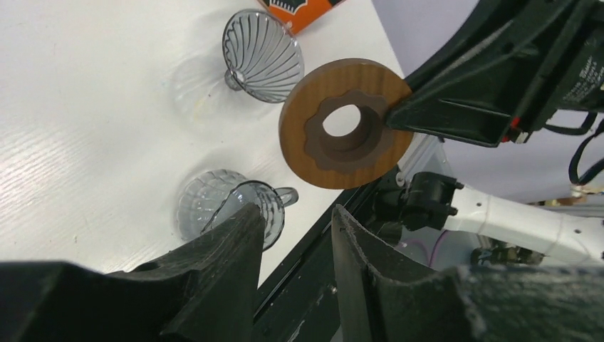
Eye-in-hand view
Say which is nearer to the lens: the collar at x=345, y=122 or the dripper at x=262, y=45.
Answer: dripper
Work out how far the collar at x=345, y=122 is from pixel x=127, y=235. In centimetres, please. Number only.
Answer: 37.7
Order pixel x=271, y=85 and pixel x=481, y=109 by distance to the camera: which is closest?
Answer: pixel x=481, y=109
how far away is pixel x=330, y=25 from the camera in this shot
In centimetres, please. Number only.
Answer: 55.0
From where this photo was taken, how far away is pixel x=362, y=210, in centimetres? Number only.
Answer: 55.8
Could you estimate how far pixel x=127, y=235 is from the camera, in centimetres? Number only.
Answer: 32.8
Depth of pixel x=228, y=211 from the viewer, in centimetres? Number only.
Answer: 31.2
